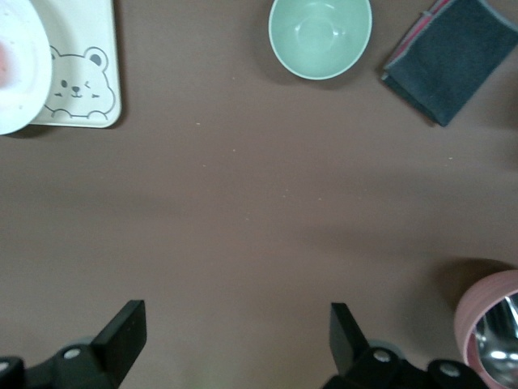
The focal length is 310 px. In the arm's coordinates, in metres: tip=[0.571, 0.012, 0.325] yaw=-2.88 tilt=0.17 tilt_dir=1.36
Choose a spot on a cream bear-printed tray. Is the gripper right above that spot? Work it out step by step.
Cream bear-printed tray: pixel (83, 99)
Where the gripper would land: (268, 178)
Gap right in the image ≈ -0.275 m
Gap up in the image ≈ 0.120 m
Image right, in the arm's axes = (cos(yaw), sin(yaw)) = (cos(-2.88), sin(-2.88)) = (-0.966, -0.259)
Image up, in the arm's axes = (-sin(yaw), cos(yaw)) = (0.259, -0.966)
Move = gap right × image right + gap up × image up = -0.275 × (-0.966, -0.259) + 0.120 × (0.259, -0.966) = (0.297, -0.045) m
Goal = tip + move = (0.571, 0.012) + (0.297, -0.045) = (0.868, -0.033) m
Distance to move = √(0.297² + (-0.045)²) = 0.300 m
Lined up (within 0.02 m)? 0.300 ≥ 0.02, so no
